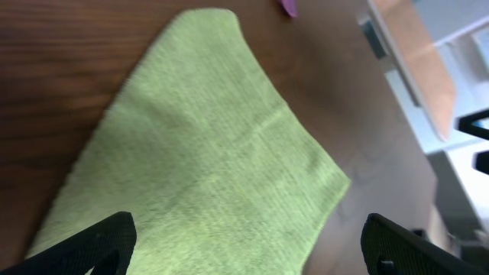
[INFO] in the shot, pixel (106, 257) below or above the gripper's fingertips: below
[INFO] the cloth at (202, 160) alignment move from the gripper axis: 1.6in to the left / 1.9in down
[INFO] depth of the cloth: 9.1in
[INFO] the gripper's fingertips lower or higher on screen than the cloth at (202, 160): lower
